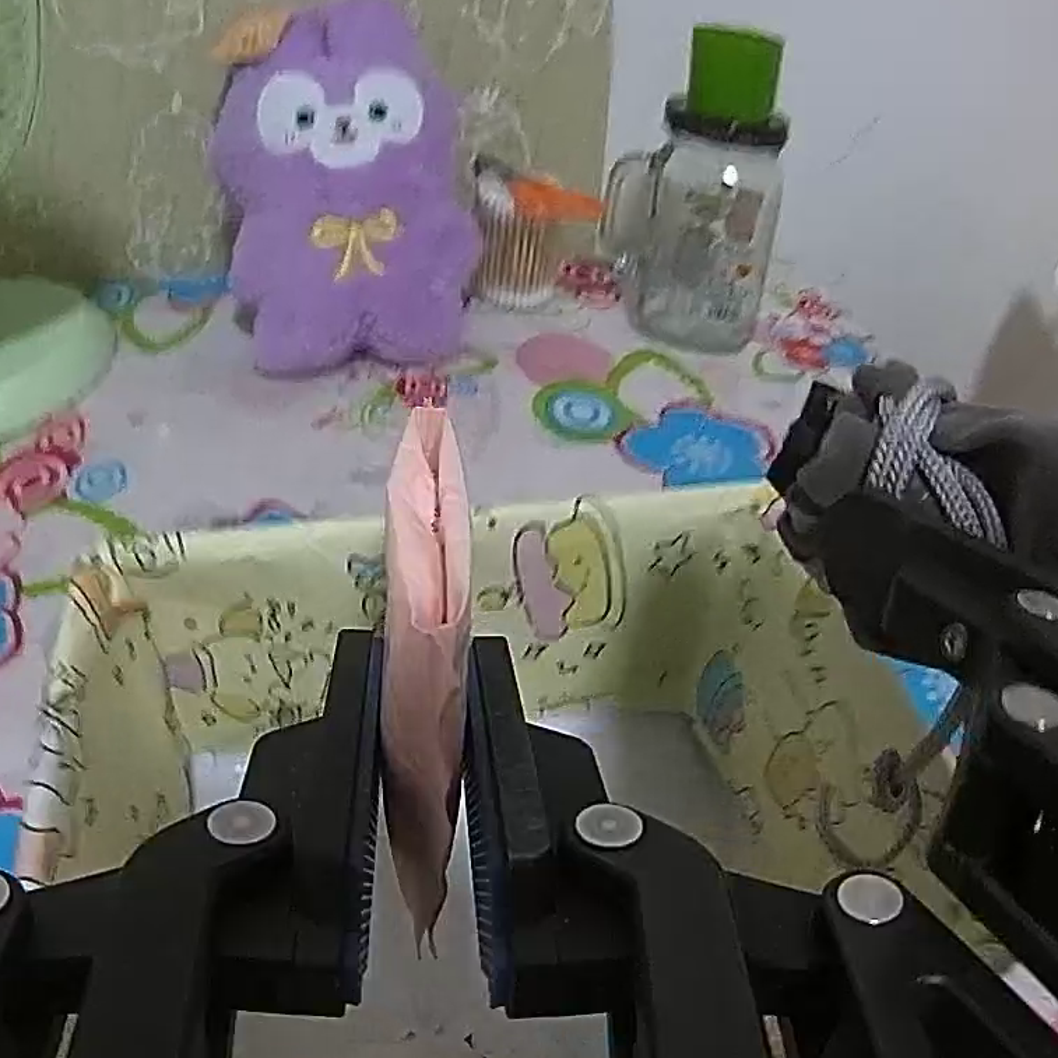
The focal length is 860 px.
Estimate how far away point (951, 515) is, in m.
0.12
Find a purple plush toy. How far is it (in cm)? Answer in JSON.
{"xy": [336, 123], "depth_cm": 44.3}
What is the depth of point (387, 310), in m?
0.46
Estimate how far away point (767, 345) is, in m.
0.50
